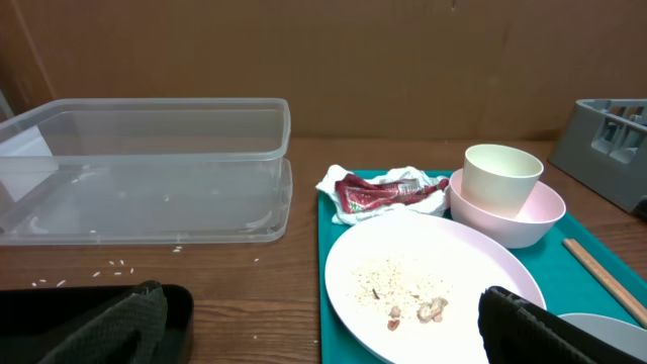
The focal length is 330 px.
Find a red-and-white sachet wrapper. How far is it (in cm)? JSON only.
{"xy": [405, 188], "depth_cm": 40.0}
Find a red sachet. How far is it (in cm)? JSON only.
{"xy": [365, 196], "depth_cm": 38.6}
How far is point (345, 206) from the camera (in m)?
0.38
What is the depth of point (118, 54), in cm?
53.4
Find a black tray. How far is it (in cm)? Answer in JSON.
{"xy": [36, 309], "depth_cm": 25.3}
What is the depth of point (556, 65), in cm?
56.4
